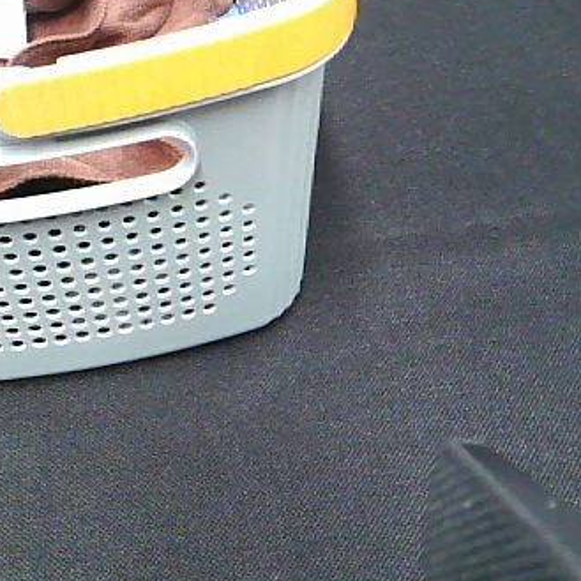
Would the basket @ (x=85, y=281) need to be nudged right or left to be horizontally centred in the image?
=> right
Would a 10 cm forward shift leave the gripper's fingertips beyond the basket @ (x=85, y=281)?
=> No
